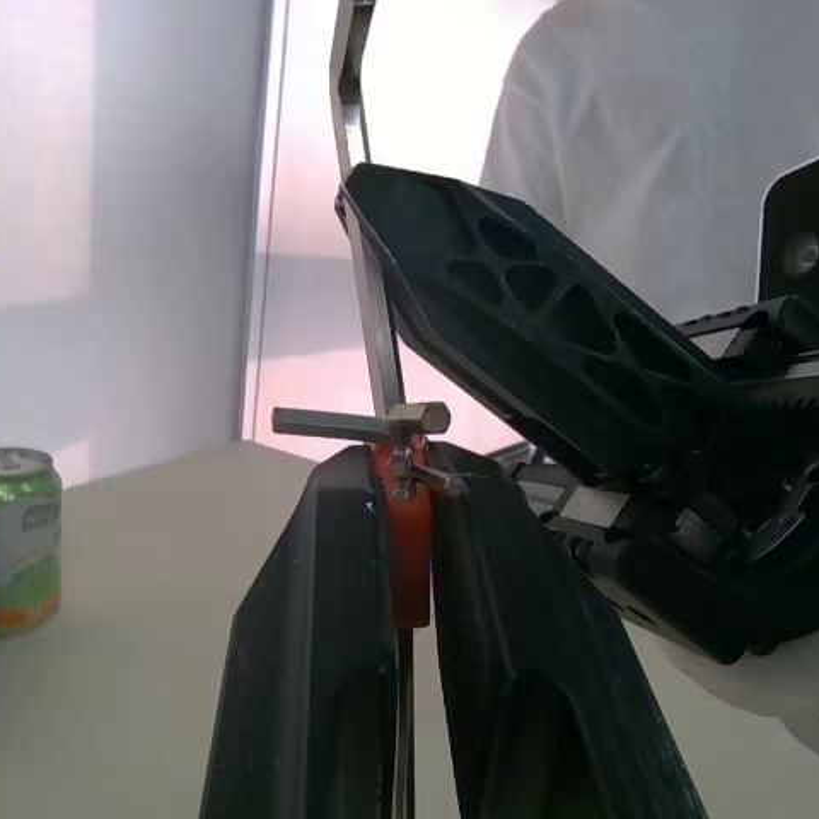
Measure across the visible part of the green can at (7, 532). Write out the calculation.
Physical span ≈ 12.5 cm
Endpoints: (7, 447), (7, 633)
Span in pixels = 633 − 447 = 186 px
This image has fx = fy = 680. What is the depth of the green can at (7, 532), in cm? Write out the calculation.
Depth = focal length × physical span / span in pixels = 680 × 12.5 / 186 = 45.7 cm
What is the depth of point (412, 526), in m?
0.083
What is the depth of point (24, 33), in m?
0.704
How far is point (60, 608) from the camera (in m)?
0.484
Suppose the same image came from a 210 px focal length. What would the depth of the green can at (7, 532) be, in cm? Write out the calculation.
Depth = focal length × physical span / span in pixels = 210 × 12.5 / 186 = 14.1 cm
